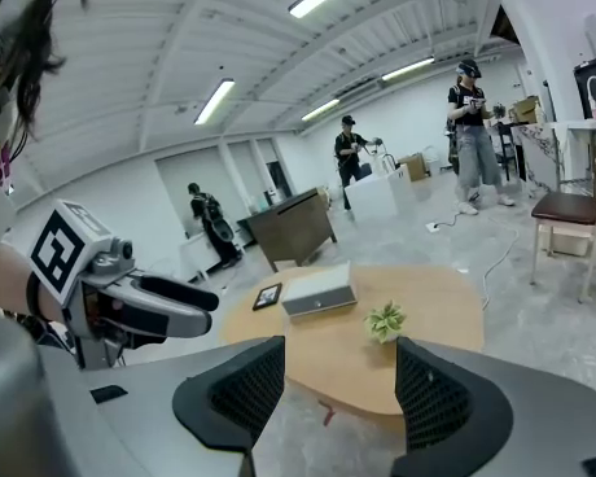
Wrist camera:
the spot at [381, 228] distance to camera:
228.1 centimetres.
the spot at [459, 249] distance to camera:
117.8 centimetres.
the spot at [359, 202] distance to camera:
285.5 centimetres.
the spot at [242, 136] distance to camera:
485.1 centimetres.
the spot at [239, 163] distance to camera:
493.0 centimetres.
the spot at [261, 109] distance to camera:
411.9 centimetres.
